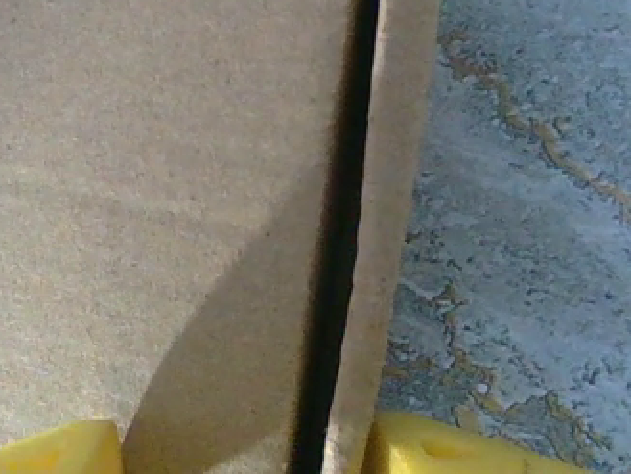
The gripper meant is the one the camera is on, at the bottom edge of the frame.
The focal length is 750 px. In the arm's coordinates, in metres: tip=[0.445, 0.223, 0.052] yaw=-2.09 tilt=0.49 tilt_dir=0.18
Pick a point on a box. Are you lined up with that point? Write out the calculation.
Box: at (2, 91)
Going straight down, the gripper lands at: (268, 417)
Offset right in the picture ≈ -0.043 m
Offset up in the picture ≈ 0.047 m
Picture right, in the arm's axes = (cos(yaw), sin(yaw)) = (cos(-2.09), sin(-2.09)) = (-0.496, -0.868)
Picture up, in the arm's axes = (-sin(yaw), cos(yaw)) = (0.868, -0.496)
Move = offset right · picture right + offset up · picture up = -0.043 · (-0.496, -0.868) + 0.047 · (0.868, -0.496) = (0.062, 0.014) m
New position = tip + move = (0.445, 0.223) + (0.062, 0.014) = (0.507, 0.237) m
Length of the move = √(0.062² + 0.014²) = 0.064 m
Lined up (within 0.02 m)? 0.064 ≥ 0.02, so no
